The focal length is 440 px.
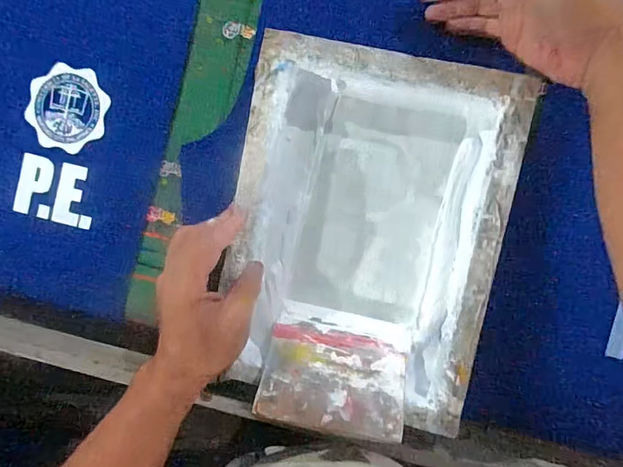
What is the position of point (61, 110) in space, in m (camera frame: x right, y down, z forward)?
(-0.269, -0.132, 0.464)

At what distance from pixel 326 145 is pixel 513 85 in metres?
0.175

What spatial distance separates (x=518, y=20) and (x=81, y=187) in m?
0.456

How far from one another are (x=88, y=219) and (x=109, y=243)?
34 mm

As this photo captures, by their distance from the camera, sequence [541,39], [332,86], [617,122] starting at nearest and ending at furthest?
[617,122]
[541,39]
[332,86]

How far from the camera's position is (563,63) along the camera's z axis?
1.185 ft

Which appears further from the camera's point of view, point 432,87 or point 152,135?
point 152,135

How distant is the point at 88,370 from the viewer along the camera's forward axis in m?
0.492

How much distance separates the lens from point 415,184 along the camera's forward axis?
43.9 cm

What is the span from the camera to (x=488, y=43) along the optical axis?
0.423 metres

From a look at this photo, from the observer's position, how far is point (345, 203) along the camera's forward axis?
0.447 metres

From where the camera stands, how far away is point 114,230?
1.536 ft

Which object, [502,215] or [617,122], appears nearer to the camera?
[617,122]

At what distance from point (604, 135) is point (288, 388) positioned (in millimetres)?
323

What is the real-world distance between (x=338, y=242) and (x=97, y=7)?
1.180 feet

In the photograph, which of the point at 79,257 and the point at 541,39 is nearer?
the point at 541,39

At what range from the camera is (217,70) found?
1.479ft

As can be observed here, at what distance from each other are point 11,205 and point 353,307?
38.6 centimetres

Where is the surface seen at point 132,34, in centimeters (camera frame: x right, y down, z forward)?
(-19.0, -21.1, 45.9)

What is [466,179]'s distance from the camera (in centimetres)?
43.1

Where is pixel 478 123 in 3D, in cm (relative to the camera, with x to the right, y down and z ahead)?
(15.7, -10.4, 42.1)

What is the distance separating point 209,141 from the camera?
0.456 m

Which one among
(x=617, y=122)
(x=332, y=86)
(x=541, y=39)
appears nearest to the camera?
(x=617, y=122)
